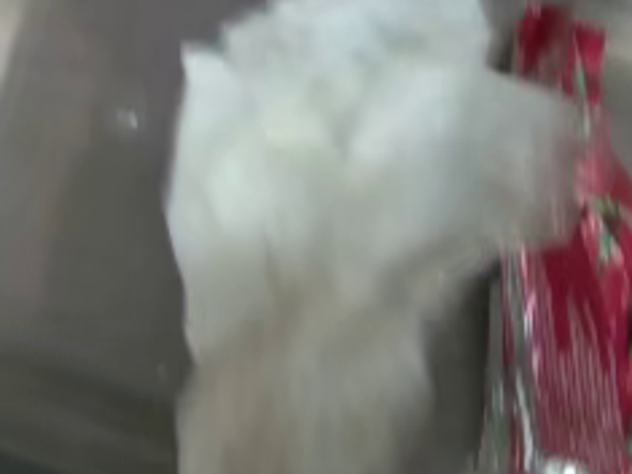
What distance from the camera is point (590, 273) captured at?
8.79 inches

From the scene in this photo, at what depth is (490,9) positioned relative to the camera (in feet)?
0.85

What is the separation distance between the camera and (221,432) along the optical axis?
0.765 ft

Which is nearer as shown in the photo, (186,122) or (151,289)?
(186,122)

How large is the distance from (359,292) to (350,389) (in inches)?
1.07

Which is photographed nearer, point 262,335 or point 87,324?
point 262,335

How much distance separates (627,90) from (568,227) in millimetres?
58

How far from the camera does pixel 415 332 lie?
24.2 centimetres

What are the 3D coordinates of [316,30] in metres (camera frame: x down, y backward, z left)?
(-0.057, -0.250, -0.001)

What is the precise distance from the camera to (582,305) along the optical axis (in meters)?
0.22

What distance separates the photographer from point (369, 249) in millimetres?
245

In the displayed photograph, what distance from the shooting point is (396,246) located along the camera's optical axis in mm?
243

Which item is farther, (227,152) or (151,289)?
(151,289)

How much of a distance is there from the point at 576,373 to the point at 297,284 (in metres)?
0.08

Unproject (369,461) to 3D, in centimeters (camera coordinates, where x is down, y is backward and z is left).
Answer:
(6.1, -23.3, -1.5)

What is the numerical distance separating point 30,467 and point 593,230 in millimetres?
190

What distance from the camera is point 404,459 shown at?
10.43 inches

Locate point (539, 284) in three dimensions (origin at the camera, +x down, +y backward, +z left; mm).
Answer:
(13, -229, -60)

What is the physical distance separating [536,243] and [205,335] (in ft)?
0.31

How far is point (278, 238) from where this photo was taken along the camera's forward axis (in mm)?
248

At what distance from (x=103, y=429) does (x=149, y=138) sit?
92mm
